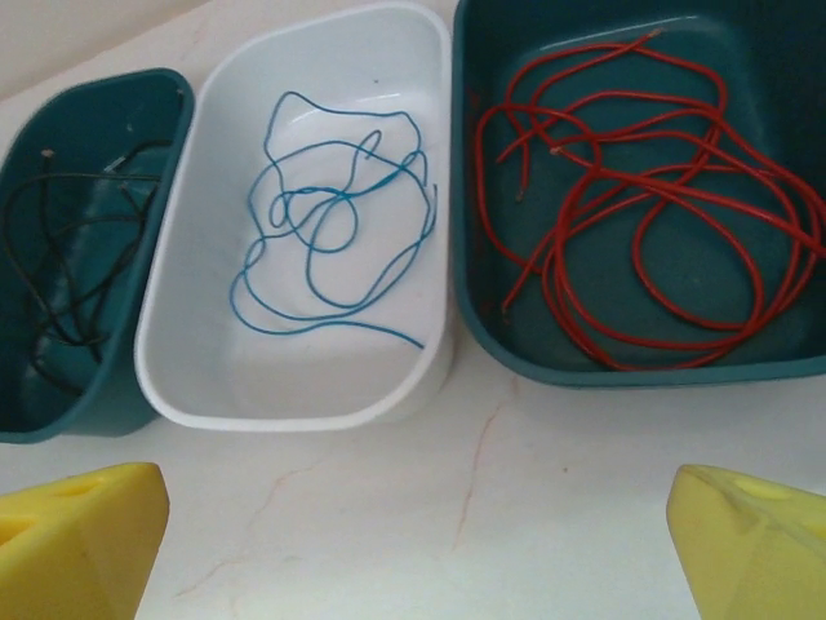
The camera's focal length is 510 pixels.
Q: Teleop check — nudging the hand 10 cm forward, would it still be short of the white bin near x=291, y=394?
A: yes
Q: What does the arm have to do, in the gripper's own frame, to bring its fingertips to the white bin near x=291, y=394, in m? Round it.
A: Move 0.07 m to the left, 0.10 m down and 0.17 m forward.
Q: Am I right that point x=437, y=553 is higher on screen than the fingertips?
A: No.
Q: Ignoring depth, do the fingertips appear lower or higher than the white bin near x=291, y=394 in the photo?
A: The fingertips are lower in the photo.
